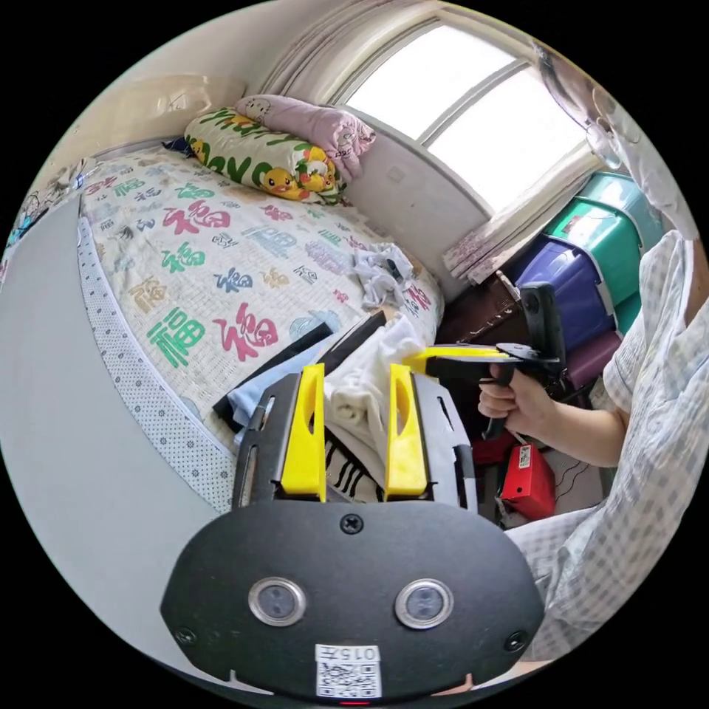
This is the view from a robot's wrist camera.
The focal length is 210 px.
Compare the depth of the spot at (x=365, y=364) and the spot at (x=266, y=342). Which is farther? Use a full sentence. Of the spot at (x=365, y=364) and the spot at (x=266, y=342), the more remote from the camera is the spot at (x=266, y=342).
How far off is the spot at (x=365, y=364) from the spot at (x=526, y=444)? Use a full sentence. Measured in 3D, the distance from the spot at (x=526, y=444) to the spot at (x=365, y=364) is 42.4 inches.
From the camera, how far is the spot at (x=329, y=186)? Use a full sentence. Along the camera's viewing axis, the spot at (x=329, y=186) is 39.8 inches out.
